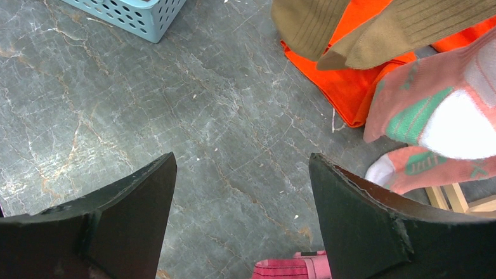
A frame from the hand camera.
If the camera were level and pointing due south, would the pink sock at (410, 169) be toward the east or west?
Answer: west
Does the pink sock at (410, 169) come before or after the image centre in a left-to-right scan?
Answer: after
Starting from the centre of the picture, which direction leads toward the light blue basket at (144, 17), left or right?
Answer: left
